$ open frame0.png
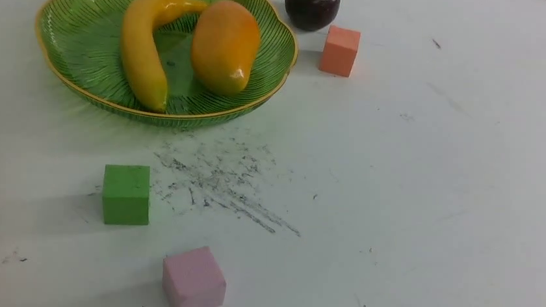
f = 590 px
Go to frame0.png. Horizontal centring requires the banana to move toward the right.
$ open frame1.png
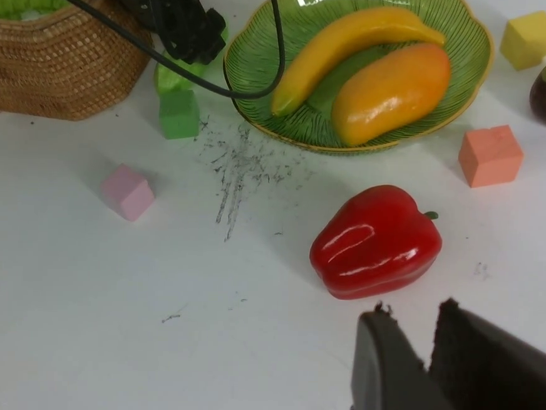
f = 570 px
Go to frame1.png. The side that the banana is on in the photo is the right.
